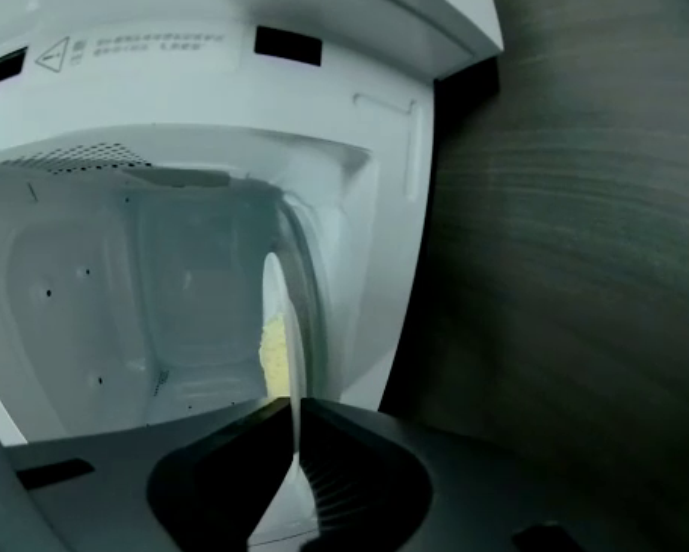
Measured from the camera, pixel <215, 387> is 301 millimeters away.
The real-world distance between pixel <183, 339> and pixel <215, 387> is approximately 95 millimeters.
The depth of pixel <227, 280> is 300 millimeters.
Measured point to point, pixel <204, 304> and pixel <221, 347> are 81 millimeters apart.
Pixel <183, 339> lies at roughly 300 millimeters from the camera.
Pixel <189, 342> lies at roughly 305 millimeters from the camera.
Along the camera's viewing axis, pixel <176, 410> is 237 millimeters out.
